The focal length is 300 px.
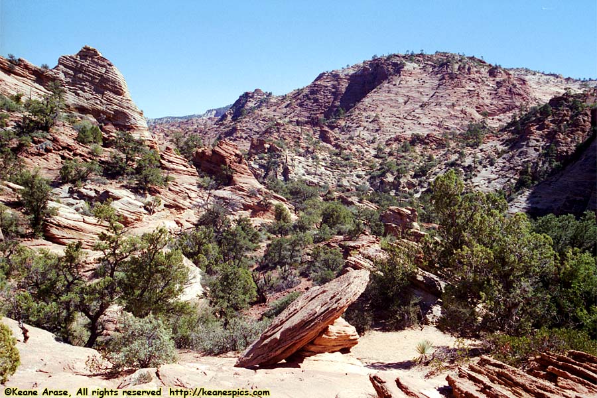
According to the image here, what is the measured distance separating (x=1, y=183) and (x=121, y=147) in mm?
14476

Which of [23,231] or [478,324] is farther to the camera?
[23,231]

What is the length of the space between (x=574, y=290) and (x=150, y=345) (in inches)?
571

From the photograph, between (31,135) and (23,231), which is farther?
(31,135)

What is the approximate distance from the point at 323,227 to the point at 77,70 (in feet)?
125

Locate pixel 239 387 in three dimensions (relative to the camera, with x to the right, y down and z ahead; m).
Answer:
(-1.23, 3.94, 6.21)

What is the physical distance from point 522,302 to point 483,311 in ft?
6.96

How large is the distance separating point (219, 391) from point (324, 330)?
4315 millimetres

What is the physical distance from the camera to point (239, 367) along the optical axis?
27.1 feet

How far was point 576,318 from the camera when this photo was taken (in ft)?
36.4

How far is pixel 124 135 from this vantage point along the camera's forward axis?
3666cm

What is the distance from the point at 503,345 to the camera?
8438mm

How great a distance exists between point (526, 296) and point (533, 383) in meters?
6.57

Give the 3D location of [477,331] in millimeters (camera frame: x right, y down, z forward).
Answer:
(6994, 5204, 11578)

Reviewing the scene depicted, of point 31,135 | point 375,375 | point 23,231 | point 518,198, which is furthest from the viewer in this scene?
point 518,198

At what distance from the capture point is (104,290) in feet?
37.0

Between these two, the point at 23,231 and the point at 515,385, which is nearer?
the point at 515,385

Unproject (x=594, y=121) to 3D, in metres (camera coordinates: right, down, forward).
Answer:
(51.42, -13.42, 51.38)

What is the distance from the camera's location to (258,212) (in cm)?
3938

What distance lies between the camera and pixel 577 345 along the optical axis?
24.9 ft

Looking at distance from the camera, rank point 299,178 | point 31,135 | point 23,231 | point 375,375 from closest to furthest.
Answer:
1. point 375,375
2. point 23,231
3. point 31,135
4. point 299,178

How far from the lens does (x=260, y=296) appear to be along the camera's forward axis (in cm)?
2297

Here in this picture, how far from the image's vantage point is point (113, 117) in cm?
3847
